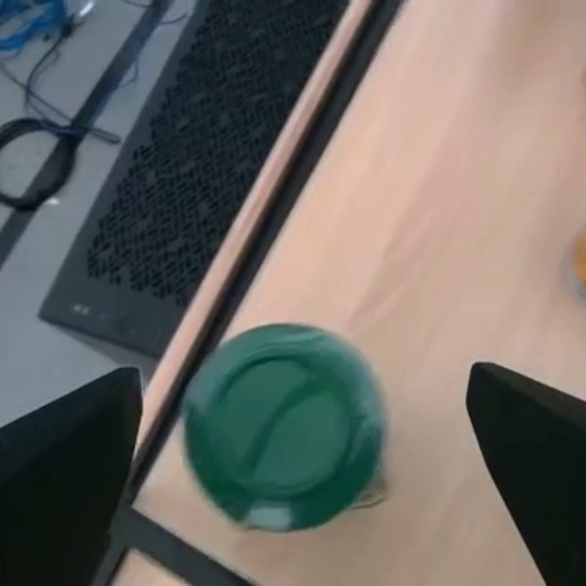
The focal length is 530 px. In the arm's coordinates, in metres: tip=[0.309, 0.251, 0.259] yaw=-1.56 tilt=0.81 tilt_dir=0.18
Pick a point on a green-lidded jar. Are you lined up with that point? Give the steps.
Green-lidded jar: pixel (285, 427)
Going straight down, the gripper lands at: (314, 392)
Error right in the picture ~ -0.006 m
Error up in the picture ~ -0.006 m
Picture right, in the arm's axes = (cos(yaw), sin(yaw)) = (cos(-1.56), sin(-1.56)) = (0.011, -1.000)
Picture up, in the arm's axes = (-sin(yaw), cos(yaw)) = (1.000, 0.011)
Move = error right * picture right + error up * picture up = -0.006 * (0.011, -1.000) + (-0.006) * (1.000, 0.011) = (-0.006, 0.006) m
Target = tip + move = (0.309, 0.251) + (-0.006, 0.006) = (0.303, 0.257) m
Distance to move = sqrt((-0.006)**2 + 0.006**2) = 0.008 m
Lined up (within 0.02 m)? 0.008 < 0.02, so yes
